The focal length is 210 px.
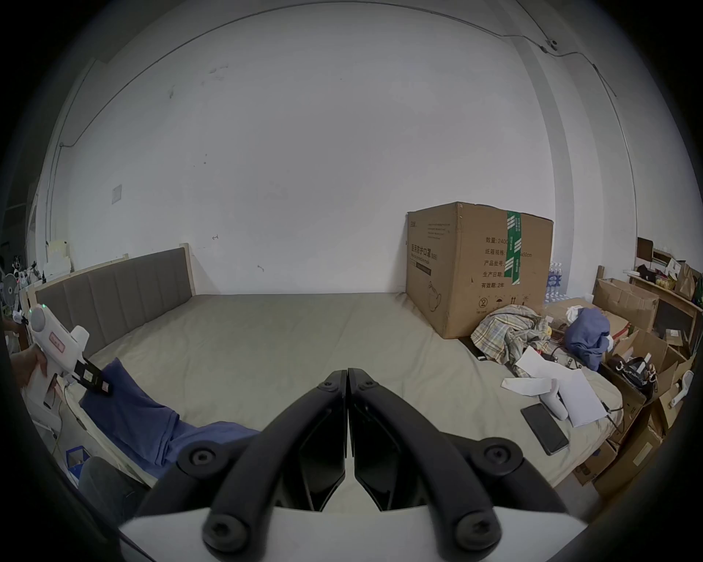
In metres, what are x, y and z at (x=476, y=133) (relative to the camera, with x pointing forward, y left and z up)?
(1.005, -0.845, 1.002)

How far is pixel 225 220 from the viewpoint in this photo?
1.166 m

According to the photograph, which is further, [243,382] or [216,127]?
[216,127]

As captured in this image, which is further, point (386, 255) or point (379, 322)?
point (386, 255)

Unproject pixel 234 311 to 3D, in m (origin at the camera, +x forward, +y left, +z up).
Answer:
(0.963, 0.604, -0.156)

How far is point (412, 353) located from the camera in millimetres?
633

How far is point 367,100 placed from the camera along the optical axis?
970 millimetres

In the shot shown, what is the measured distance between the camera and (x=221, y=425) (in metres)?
0.316

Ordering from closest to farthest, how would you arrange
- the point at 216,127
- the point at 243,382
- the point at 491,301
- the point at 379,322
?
the point at 243,382, the point at 491,301, the point at 379,322, the point at 216,127

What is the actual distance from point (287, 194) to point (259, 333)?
0.823 meters

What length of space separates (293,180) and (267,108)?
57.5 centimetres

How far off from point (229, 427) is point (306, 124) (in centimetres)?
145.0

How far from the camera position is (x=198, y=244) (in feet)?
3.927

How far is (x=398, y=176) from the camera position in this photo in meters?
1.116

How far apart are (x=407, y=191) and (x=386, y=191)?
0.127 metres

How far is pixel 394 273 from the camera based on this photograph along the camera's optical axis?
1.274m

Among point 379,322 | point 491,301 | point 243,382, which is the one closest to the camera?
point 243,382

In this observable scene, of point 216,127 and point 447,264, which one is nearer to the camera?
point 447,264

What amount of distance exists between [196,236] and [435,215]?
1.497 metres

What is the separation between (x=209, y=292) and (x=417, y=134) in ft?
5.744

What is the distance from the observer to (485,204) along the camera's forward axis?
1144 mm

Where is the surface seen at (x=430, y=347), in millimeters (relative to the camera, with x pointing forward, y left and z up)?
(660, -272, -227)

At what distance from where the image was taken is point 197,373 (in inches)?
18.89
